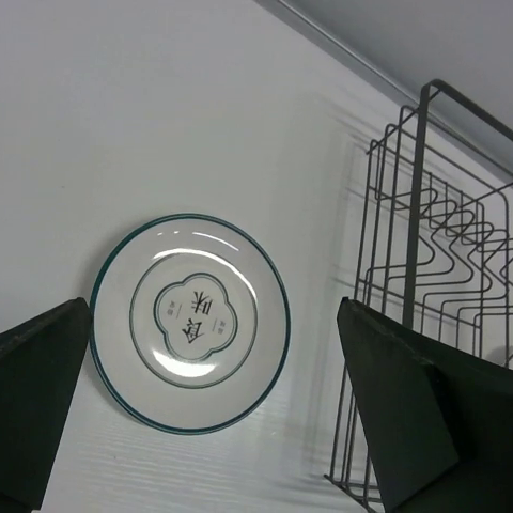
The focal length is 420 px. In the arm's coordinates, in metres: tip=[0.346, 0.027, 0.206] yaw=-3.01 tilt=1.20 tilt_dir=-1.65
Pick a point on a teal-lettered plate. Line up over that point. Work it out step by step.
Teal-lettered plate: pixel (189, 304)
Spot straight below the gripper: (100, 344)
Error right in the picture: about 0.072 m
Error up in the picture: about 0.037 m
Picture right, in the arm's axes = (cos(yaw), sin(yaw)) = (cos(-3.01), sin(-3.01)) = (-0.991, -0.131)
Picture up, in the arm's axes = (-sin(yaw), cos(yaw)) = (0.131, -0.991)
Move = error right * picture right + error up * picture up = 0.072 * (-0.991, -0.131) + 0.037 * (0.131, -0.991) = (-0.067, -0.046) m
Goal = tip + move = (0.346, 0.027) + (-0.067, -0.046) = (0.279, -0.019) m
Distance to move = sqrt((-0.067)^2 + (-0.046)^2) = 0.081 m
Lined up already (within 0.02 m)? 0.081 >= 0.02, so no
